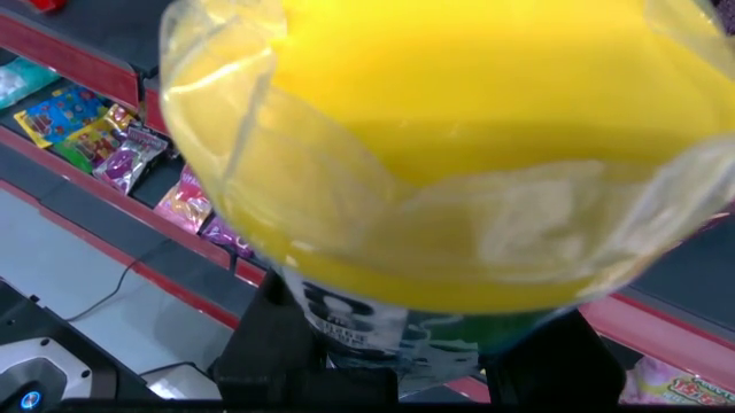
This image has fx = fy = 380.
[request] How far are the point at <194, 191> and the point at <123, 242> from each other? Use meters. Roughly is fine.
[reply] Around 0.54 m, point to point.
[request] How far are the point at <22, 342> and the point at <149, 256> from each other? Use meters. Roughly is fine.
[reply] Around 0.78 m, point to point.
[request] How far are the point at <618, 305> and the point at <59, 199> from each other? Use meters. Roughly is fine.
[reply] Around 1.46 m, point to point.
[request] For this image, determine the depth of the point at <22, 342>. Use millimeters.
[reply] Somewhere near 387 mm.
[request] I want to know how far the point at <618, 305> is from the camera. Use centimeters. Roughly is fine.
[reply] Depth: 28 cm.
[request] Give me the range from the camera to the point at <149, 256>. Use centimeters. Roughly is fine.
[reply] Around 111 cm.
